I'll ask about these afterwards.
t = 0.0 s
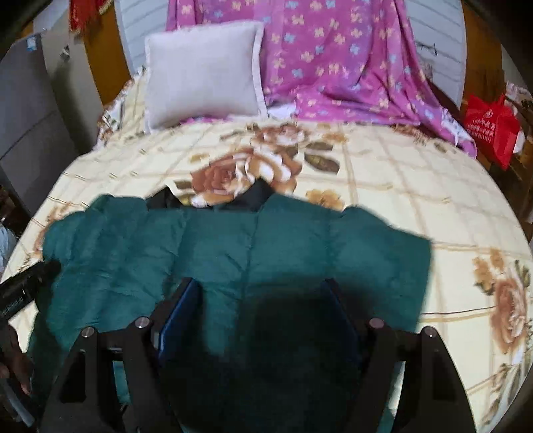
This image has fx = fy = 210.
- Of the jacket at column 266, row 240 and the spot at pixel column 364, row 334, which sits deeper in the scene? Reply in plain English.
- The jacket at column 266, row 240 is farther.
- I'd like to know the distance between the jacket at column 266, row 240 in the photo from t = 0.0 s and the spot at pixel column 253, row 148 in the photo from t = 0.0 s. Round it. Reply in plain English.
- Just about 26 cm.
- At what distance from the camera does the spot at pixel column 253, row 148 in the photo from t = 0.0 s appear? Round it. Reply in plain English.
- Roughly 36 cm from the viewpoint.
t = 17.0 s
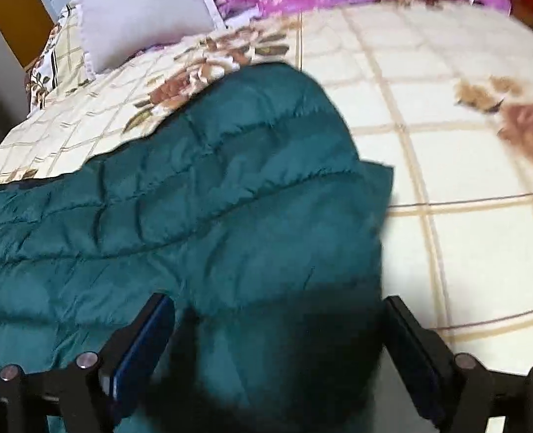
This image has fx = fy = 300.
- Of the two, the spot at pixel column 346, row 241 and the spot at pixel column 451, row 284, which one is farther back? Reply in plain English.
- The spot at pixel column 451, row 284.
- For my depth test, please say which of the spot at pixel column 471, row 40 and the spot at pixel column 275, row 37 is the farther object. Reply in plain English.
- My answer is the spot at pixel column 275, row 37.
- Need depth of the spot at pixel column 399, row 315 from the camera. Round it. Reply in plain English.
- It's 9 cm away.
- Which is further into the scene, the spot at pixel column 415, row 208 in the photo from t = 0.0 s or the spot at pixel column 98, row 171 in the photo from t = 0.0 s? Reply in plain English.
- The spot at pixel column 98, row 171 in the photo from t = 0.0 s, it's more distant.
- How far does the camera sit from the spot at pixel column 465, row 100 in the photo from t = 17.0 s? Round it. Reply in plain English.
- 26 cm, roughly.
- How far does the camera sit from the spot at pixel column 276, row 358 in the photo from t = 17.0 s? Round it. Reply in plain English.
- Looks like 10 cm.
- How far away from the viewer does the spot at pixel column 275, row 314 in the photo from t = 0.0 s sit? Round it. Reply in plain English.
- The spot at pixel column 275, row 314 in the photo from t = 0.0 s sits about 11 cm away.
